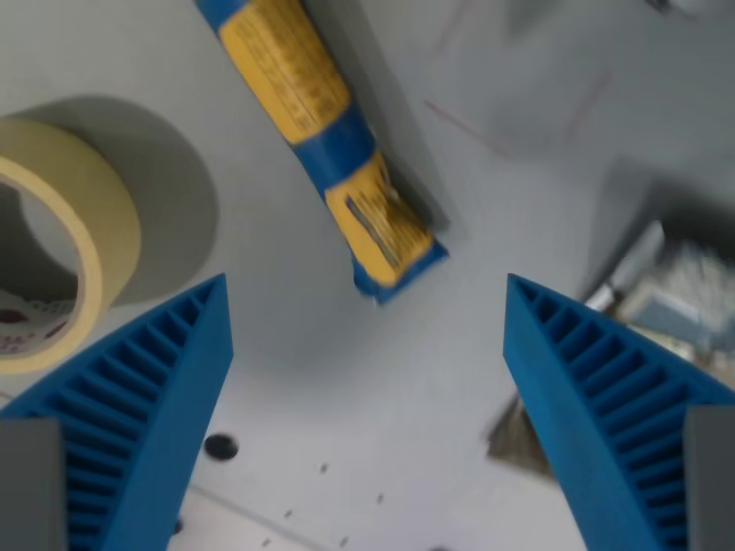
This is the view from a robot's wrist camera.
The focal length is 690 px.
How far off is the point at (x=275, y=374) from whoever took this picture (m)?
0.348 meters
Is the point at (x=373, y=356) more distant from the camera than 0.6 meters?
Nope
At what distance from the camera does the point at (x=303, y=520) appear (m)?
0.387 meters
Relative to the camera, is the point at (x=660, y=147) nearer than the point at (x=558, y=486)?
Yep
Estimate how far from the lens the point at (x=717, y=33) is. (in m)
0.282 meters
